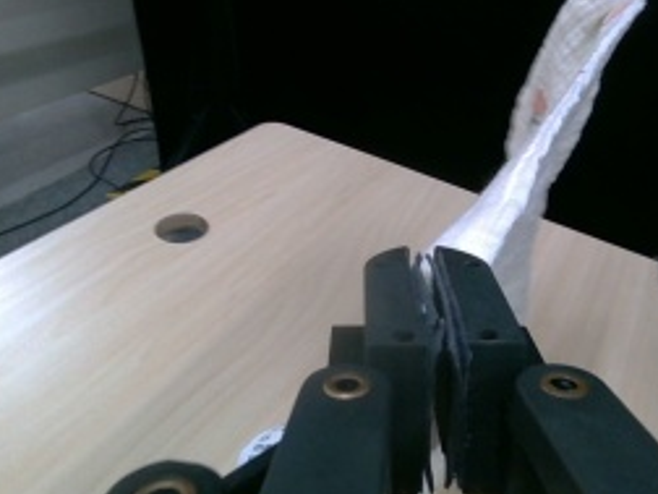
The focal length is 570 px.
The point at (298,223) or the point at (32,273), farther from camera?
point at (298,223)
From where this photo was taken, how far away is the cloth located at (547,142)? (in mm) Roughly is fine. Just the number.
156
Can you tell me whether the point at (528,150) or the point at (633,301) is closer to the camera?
point at (528,150)
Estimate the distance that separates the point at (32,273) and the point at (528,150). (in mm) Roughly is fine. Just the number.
452
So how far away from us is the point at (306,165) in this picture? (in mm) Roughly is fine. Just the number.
661
